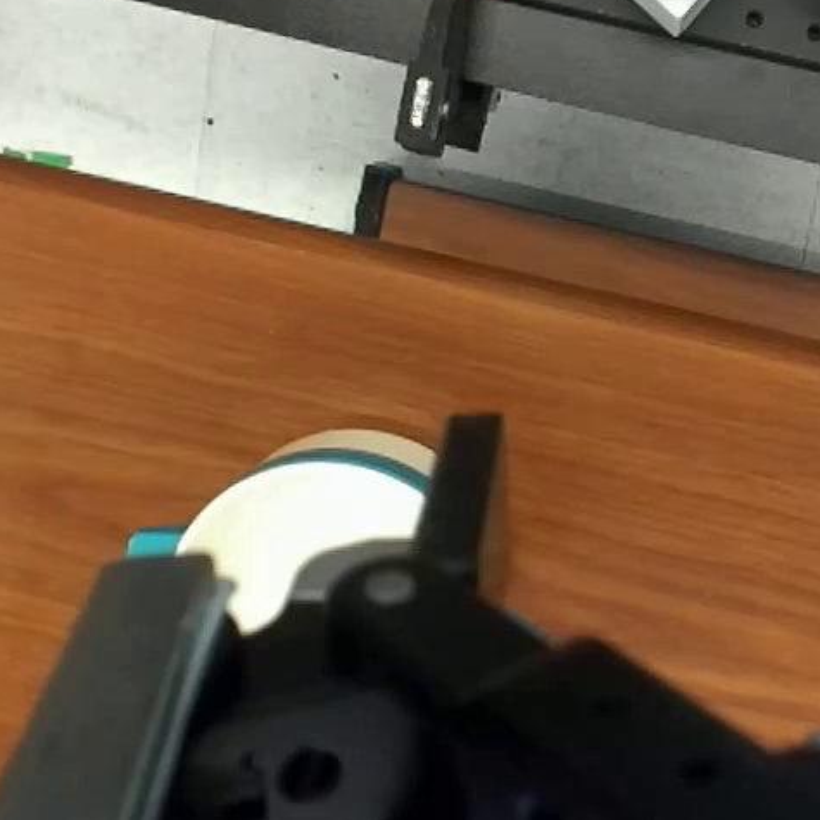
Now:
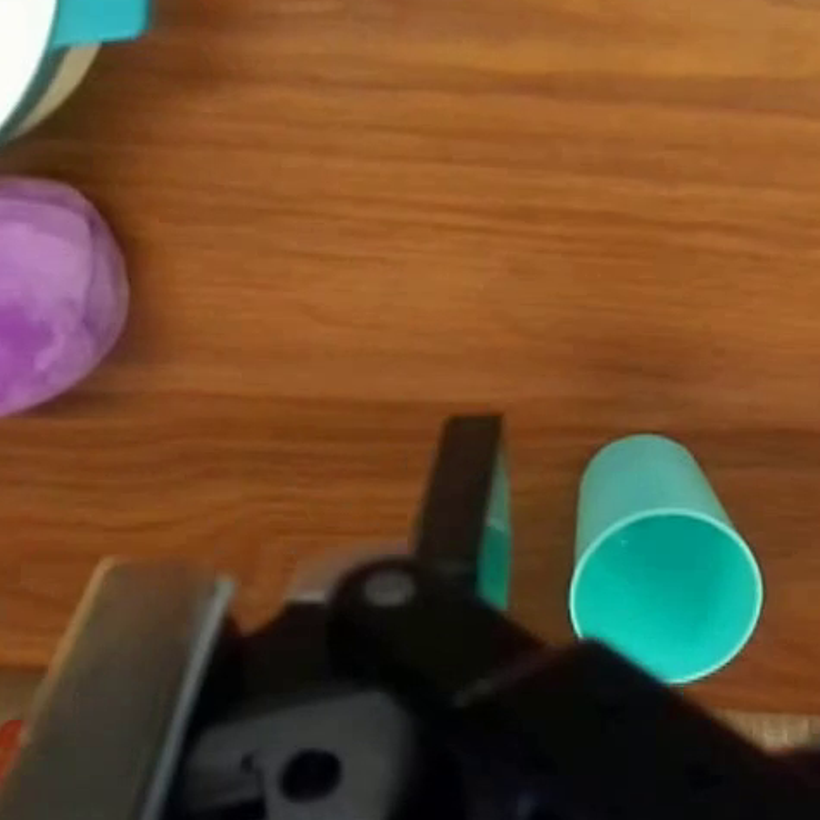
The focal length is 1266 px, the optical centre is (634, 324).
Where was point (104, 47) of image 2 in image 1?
hidden
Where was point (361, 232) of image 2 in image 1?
hidden
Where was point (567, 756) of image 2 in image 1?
on the gripper
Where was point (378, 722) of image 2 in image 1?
on the gripper
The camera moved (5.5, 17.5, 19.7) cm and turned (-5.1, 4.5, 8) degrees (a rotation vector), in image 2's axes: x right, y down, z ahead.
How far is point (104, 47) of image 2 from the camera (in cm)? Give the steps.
Same point in image 1: hidden, so can't triangulate
Depth ≈ 34.4 cm
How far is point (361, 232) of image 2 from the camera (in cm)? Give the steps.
Same point in image 1: hidden, so can't triangulate
Depth ≈ 36.2 cm
